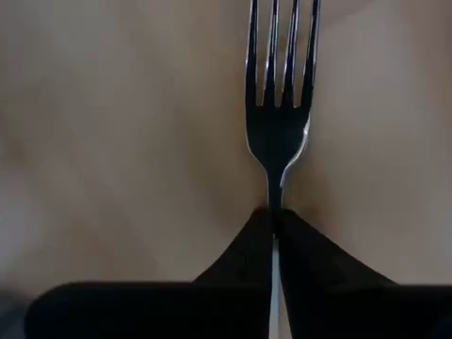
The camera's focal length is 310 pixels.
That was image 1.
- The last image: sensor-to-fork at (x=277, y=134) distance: 10.0 cm
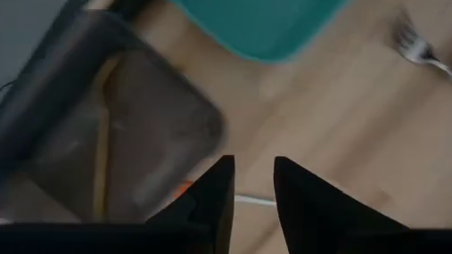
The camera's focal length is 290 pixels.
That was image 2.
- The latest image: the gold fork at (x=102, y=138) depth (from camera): 28.3 cm
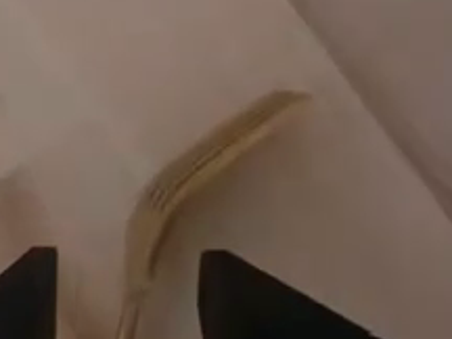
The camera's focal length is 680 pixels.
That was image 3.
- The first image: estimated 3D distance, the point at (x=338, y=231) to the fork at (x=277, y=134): 4.2 cm
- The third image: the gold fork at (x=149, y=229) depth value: 14.6 cm
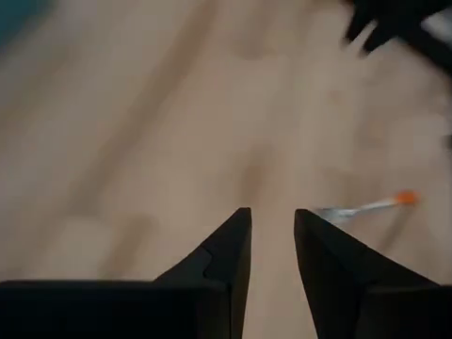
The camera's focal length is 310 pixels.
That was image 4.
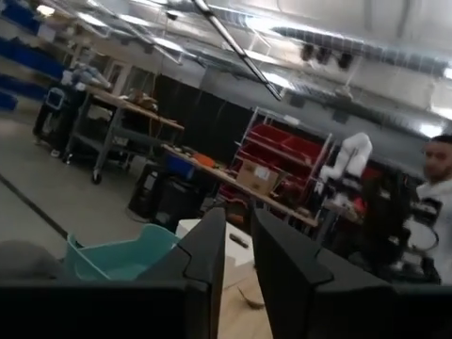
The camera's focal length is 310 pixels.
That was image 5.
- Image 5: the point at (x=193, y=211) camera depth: 316.5 cm
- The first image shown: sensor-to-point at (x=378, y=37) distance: 9.2 cm
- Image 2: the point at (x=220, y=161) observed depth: 9.9 cm
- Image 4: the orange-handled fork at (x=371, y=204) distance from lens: 37.9 cm
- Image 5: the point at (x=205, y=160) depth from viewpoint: 337.2 cm
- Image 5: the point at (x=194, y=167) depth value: 342.3 cm
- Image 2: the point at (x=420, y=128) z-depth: 28.7 cm
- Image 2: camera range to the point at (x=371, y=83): 28.3 cm
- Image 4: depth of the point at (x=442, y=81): 56.4 cm
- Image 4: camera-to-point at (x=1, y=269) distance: 23.3 cm
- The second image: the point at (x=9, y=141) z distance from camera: 26.2 cm
